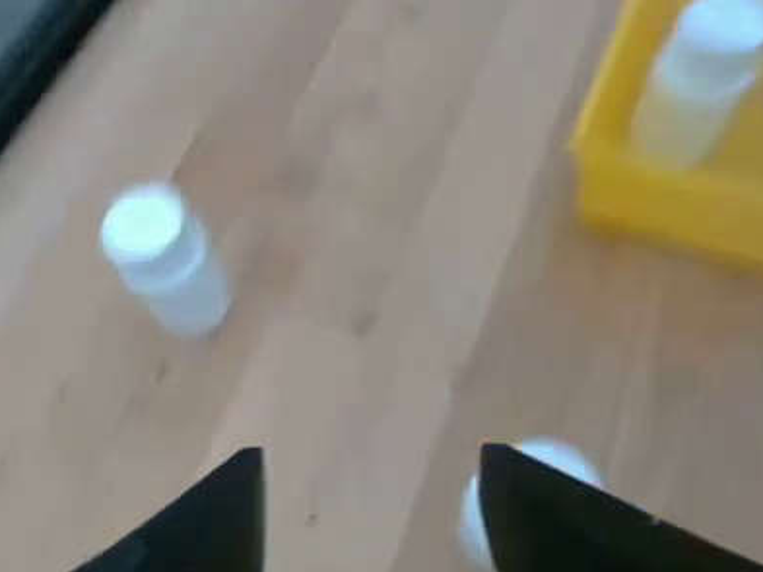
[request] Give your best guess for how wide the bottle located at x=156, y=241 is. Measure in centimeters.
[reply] 4.1
